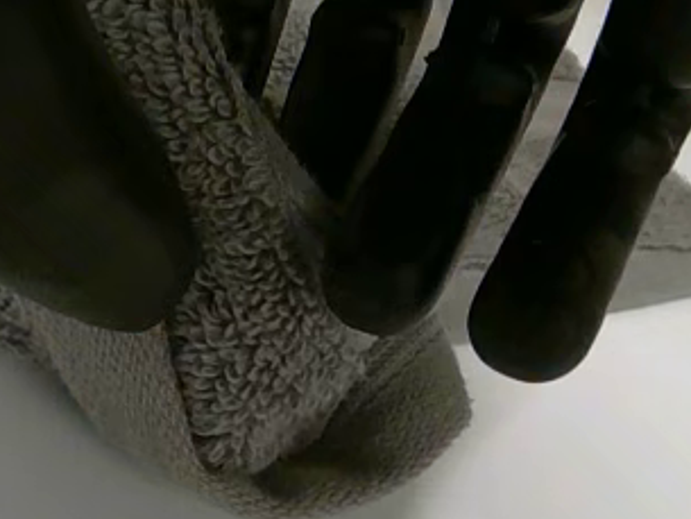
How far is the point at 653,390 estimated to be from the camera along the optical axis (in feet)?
0.78

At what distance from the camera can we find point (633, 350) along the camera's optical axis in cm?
24.7

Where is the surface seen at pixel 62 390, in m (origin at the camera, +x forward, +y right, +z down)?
(0.142, -0.047, 0.022)

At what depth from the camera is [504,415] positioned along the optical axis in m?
0.20

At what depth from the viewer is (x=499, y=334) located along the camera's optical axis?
120mm

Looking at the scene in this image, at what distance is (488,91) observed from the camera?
132 millimetres

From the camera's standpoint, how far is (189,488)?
0.13 metres

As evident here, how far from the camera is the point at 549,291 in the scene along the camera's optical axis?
0.386 feet

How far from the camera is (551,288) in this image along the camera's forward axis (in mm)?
118

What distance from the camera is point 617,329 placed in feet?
0.82

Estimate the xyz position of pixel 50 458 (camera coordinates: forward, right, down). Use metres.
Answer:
(0.133, -0.046, 0.031)

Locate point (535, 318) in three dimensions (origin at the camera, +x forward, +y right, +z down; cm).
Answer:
(11.8, 2.4, 0.8)
